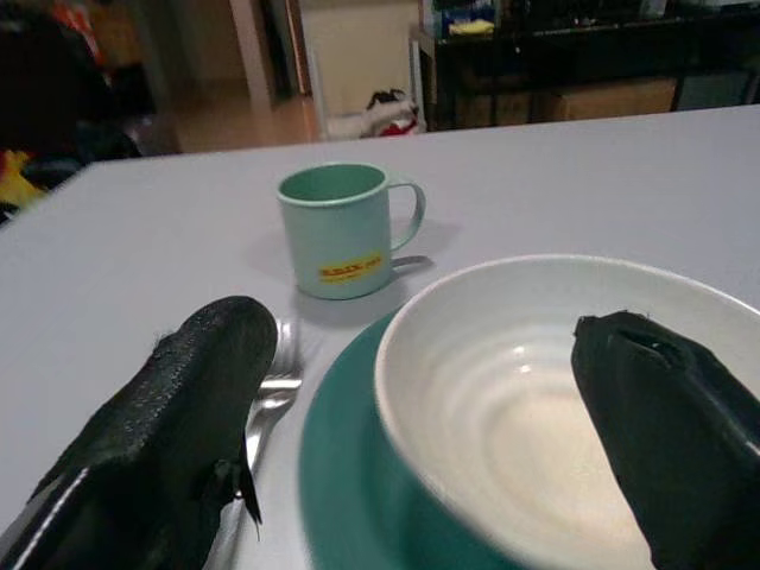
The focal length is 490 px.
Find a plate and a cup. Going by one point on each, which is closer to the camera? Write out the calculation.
Plate: pixel (371, 519), depth ≈ 18.1 cm
Cup: pixel (334, 204), depth ≈ 30.7 cm
Comparison: 18.1 < 30.7
Closer: plate
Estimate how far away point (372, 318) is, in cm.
33.5
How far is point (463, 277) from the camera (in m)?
0.23
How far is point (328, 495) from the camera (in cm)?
18.7
